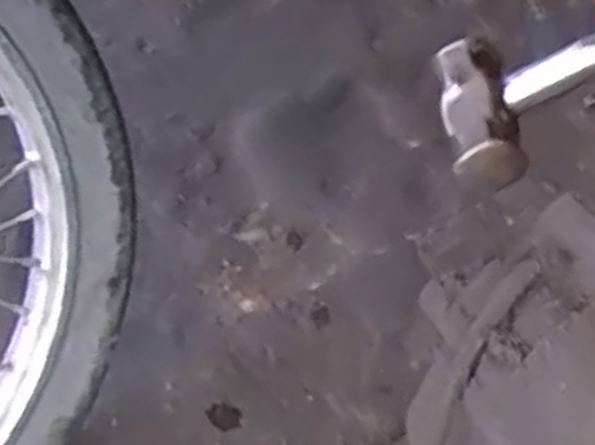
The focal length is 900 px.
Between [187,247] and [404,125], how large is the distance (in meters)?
0.24

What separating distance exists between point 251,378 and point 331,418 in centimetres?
7.4

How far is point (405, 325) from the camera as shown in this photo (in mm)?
765

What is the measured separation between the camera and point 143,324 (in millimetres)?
784

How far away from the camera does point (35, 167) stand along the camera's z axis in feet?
2.04

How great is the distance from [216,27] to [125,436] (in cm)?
50.3

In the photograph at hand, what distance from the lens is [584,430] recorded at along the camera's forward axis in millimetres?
307

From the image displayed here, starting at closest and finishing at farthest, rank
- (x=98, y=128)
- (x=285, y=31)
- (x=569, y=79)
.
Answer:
(x=569, y=79)
(x=98, y=128)
(x=285, y=31)

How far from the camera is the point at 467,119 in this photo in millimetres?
531

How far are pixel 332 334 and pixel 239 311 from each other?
84 mm

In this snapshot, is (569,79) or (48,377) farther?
(48,377)

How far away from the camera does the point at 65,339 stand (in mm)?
649

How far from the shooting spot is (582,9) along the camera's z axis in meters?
1.01

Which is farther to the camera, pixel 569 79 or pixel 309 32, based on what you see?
pixel 309 32

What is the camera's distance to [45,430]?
66.1cm

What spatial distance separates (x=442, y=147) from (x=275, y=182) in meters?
0.17

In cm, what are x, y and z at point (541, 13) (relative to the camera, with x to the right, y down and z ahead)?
(27.9, -24.0, 100.0)

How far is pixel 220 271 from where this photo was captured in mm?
818

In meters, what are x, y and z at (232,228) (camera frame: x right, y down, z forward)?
(-0.058, 0.005, 0.855)

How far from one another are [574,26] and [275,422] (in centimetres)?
58.7

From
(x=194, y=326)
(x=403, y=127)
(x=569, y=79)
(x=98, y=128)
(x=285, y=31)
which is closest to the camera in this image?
(x=569, y=79)

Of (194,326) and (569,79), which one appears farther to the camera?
(194,326)

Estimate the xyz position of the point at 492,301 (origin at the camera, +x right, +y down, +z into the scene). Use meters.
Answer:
(0.075, 0.031, 0.345)
